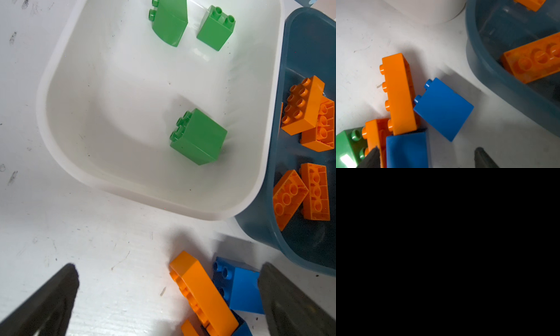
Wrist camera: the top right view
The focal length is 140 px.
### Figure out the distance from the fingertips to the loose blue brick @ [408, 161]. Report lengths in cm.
2 centimetres

